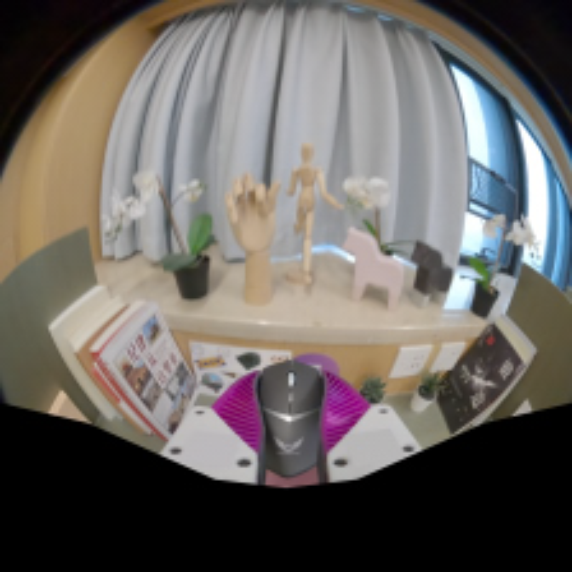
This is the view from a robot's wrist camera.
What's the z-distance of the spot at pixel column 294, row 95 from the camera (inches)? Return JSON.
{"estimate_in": 20.1}
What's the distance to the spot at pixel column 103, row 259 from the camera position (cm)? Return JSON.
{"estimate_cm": 69.0}
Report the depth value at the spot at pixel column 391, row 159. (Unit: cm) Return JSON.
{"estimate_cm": 55.7}
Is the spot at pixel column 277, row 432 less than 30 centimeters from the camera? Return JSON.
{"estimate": true}
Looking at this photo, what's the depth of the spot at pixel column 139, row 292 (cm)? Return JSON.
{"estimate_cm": 46.6}
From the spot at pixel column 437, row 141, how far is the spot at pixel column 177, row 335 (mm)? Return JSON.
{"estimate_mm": 987}
